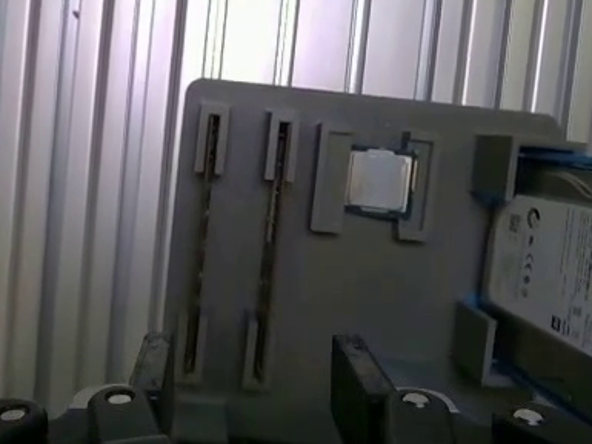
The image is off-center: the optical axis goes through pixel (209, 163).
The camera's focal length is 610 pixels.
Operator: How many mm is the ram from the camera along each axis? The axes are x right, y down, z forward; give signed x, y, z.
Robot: (33, 45, 328)
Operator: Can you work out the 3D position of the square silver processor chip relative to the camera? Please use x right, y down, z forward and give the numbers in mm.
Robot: (91, 10, 321)
